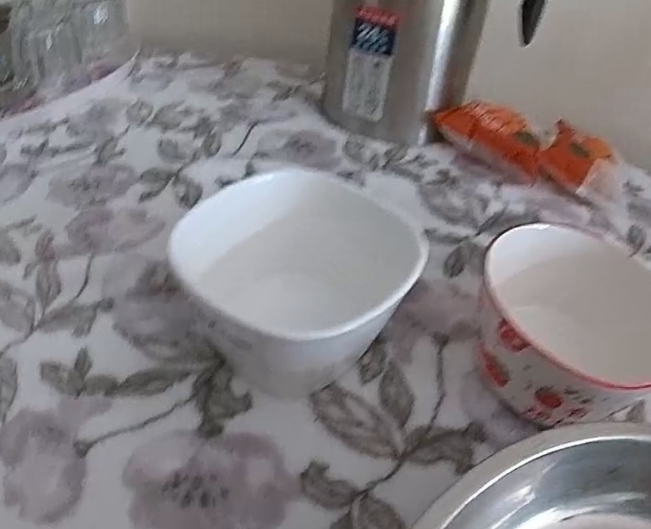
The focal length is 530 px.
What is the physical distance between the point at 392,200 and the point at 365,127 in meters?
0.100

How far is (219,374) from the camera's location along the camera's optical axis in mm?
258

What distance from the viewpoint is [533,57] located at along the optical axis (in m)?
0.503

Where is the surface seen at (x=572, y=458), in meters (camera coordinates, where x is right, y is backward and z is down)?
(0.094, -0.173, 0.069)

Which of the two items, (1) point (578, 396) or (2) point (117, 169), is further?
(2) point (117, 169)

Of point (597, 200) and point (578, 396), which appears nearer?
point (578, 396)

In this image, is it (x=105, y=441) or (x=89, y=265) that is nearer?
(x=105, y=441)

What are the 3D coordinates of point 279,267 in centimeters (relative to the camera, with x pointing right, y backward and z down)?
(-2.6, -30.8, 0.2)

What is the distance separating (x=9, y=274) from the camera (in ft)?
0.991

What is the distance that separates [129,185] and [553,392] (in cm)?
31.7

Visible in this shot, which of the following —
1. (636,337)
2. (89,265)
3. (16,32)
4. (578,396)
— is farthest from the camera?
(16,32)

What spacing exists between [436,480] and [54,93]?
50.9 cm

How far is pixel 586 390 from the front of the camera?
0.670 ft

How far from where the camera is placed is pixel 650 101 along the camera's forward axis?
1.578 feet

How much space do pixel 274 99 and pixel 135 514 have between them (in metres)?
0.401

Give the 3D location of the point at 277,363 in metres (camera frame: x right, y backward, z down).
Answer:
(-0.021, -0.221, 0.042)

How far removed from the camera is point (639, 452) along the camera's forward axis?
0.573 feet

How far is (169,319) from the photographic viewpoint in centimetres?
28.2

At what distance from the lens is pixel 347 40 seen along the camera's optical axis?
40.8 centimetres

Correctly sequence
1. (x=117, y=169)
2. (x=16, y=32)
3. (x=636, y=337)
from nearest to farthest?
(x=636, y=337) < (x=117, y=169) < (x=16, y=32)

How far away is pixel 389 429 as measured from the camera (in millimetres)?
241

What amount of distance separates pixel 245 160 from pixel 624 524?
1.150 ft

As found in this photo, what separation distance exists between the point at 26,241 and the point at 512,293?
320 millimetres
